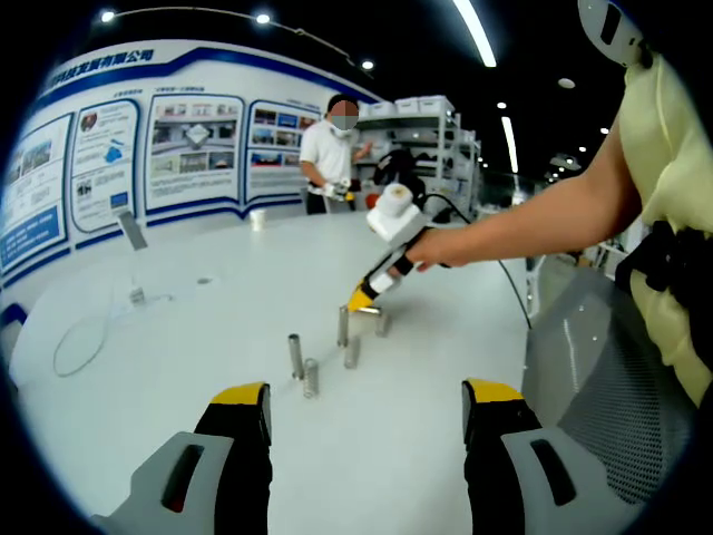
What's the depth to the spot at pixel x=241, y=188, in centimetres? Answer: Somewhere near 203 centimetres.
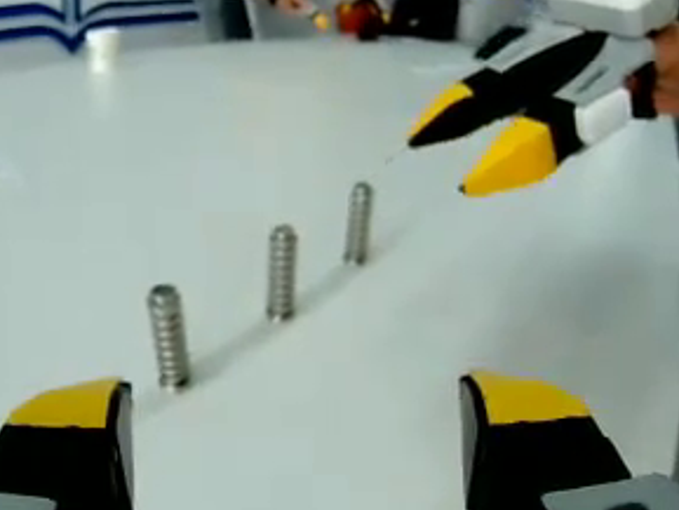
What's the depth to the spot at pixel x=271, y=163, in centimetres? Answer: Somewhere near 51 centimetres.
